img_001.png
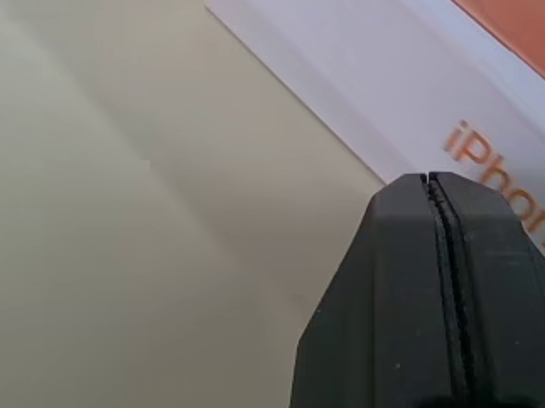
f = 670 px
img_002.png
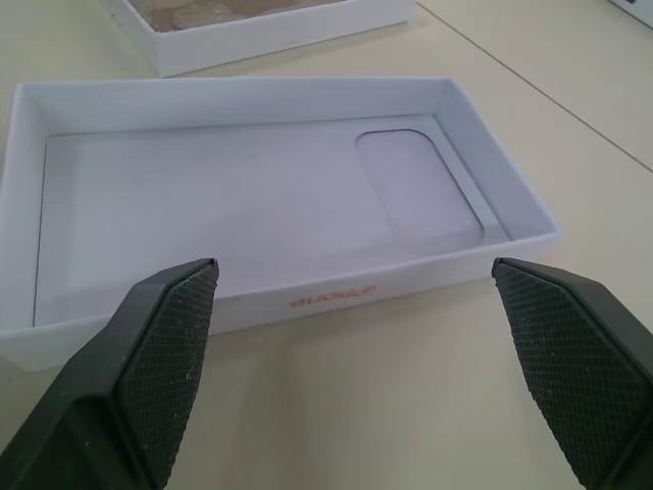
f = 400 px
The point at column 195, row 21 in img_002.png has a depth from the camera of 24 cm.
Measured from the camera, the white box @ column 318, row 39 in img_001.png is 13 cm away.
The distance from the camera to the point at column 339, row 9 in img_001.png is 12 cm.
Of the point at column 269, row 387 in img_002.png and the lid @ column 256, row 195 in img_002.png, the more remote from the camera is the lid @ column 256, row 195 in img_002.png.
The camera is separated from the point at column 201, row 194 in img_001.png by 12 cm.
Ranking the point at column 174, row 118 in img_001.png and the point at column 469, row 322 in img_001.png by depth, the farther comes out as the point at column 174, row 118 in img_001.png.
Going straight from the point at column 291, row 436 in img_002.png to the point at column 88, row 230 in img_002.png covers 10 cm.
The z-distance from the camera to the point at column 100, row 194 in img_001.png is 12 cm.
